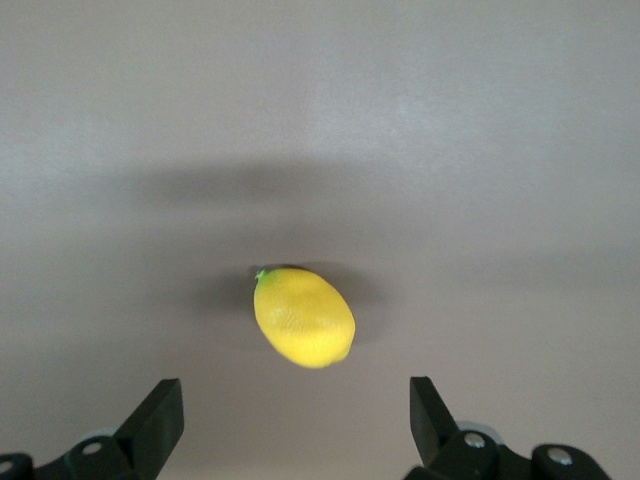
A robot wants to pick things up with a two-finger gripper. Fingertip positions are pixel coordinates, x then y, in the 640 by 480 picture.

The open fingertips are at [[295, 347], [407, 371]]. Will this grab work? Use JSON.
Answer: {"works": false, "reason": "finger_hits_object"}

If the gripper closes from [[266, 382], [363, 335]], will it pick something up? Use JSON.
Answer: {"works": false, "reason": "slips"}

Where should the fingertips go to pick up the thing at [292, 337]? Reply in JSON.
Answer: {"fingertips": [[246, 304], [362, 324]]}

